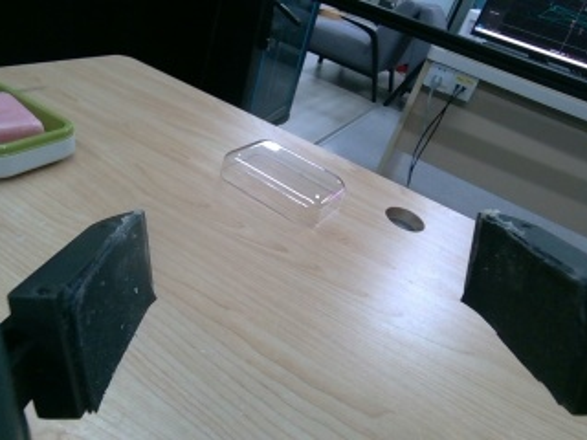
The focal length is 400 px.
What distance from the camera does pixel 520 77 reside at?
1.178m

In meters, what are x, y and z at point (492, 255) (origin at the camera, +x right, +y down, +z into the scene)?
(0.046, 0.008, 0.094)

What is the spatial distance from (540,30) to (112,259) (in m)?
1.709

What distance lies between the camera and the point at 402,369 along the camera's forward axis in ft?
0.954

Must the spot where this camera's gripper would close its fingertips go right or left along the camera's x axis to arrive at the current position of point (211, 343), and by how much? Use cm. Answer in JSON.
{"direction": "left", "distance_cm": 6.2}

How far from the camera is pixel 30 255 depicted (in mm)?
289

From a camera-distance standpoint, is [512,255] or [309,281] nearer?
[512,255]

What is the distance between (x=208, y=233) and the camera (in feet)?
1.178

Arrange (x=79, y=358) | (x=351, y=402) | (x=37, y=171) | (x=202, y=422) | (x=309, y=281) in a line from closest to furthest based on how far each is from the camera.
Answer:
(x=79, y=358) → (x=202, y=422) → (x=351, y=402) → (x=309, y=281) → (x=37, y=171)

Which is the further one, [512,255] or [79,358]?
[512,255]

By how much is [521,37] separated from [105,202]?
1.564 meters

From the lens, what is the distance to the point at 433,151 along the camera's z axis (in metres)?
1.385

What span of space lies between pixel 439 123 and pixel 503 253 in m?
1.368

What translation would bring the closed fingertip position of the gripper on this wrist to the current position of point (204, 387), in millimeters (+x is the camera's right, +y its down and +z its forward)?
(-61, 96, 129)

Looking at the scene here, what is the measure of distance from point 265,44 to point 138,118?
1.013m

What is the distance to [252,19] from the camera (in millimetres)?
1257

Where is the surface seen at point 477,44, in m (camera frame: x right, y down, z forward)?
(0.540, -0.514, 1.170)

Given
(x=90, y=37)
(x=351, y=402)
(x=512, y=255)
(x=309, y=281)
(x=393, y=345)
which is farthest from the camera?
(x=90, y=37)

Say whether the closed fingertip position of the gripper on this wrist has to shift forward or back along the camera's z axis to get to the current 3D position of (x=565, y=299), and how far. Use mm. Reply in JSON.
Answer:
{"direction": "back", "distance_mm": 38}

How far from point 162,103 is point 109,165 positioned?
199mm

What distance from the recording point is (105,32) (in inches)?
41.54

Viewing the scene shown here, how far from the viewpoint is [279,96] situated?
1.864 metres

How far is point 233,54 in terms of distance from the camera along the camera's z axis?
4.335 feet

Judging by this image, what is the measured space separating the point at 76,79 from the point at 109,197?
30.5 centimetres

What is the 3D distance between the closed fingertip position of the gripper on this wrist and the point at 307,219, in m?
0.299

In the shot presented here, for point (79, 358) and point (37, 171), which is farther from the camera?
point (37, 171)

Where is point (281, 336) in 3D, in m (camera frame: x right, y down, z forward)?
(-0.009, 0.084, 0.287)
